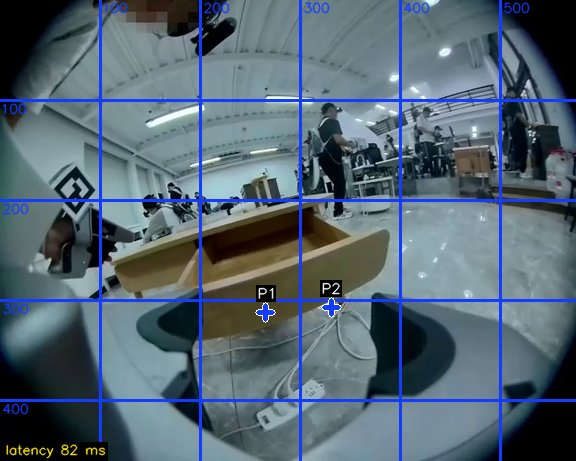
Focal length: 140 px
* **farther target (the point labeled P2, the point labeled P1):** point labeled P2
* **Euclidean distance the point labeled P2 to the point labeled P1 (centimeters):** 42.4
